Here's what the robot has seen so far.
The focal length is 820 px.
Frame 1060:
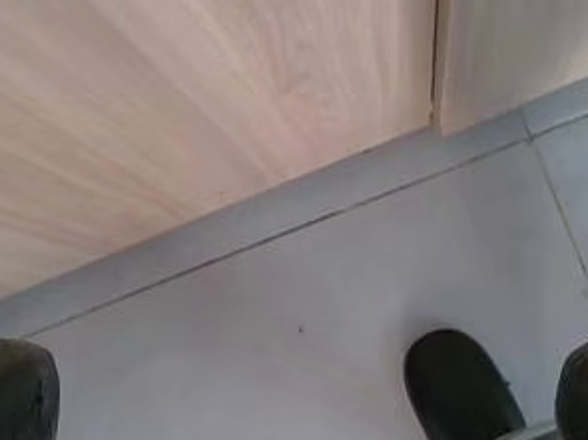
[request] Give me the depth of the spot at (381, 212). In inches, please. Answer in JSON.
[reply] {"answer_in": 26.0}
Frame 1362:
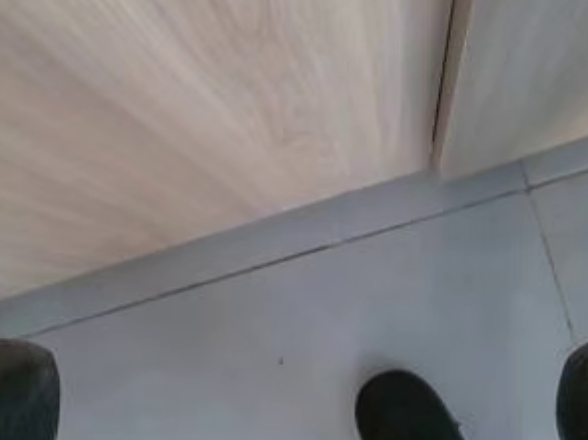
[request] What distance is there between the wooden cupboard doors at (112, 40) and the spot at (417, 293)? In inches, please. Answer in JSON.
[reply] {"answer_in": 16.8}
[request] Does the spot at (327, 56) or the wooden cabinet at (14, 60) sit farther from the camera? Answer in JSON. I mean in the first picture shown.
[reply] {"answer": "spot at (327, 56)"}
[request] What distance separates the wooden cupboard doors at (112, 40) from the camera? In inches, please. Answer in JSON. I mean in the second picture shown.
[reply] {"answer_in": 10.3}
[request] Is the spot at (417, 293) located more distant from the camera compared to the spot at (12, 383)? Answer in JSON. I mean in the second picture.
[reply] {"answer": true}
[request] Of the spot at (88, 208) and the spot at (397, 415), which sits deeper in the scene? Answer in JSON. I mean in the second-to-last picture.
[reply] {"answer": "spot at (397, 415)"}
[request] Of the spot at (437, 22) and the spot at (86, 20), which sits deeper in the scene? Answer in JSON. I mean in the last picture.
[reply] {"answer": "spot at (437, 22)"}
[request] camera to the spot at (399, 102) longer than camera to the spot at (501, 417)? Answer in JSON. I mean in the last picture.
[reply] {"answer": false}
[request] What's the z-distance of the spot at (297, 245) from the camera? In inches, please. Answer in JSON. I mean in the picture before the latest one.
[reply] {"answer_in": 26.2}
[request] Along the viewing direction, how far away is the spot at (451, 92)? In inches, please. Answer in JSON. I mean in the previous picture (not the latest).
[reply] {"answer_in": 21.0}
